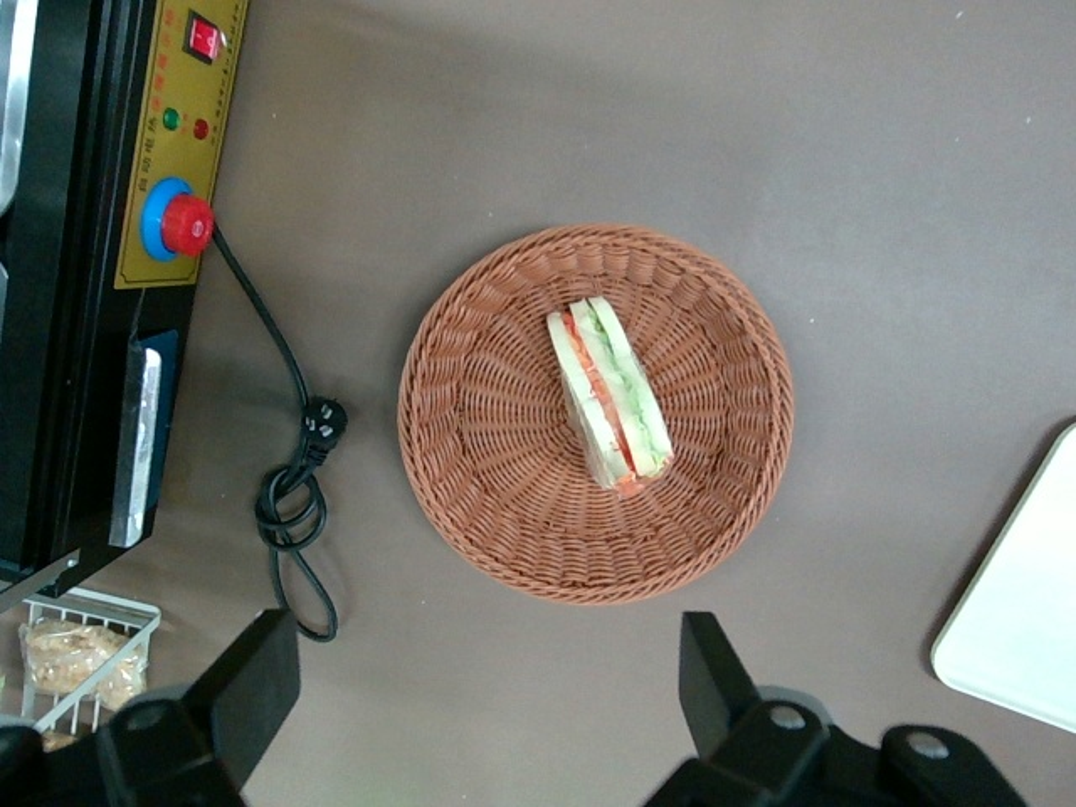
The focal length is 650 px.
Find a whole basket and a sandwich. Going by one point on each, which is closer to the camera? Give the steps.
Whole basket: at (491, 449), depth ≈ 54.1 cm
Sandwich: at (614, 412), depth ≈ 43.6 cm
Depths: 43.6 < 54.1
Closer to the camera: sandwich
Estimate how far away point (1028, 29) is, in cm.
46.5
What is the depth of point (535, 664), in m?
0.600
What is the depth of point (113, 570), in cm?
59.5
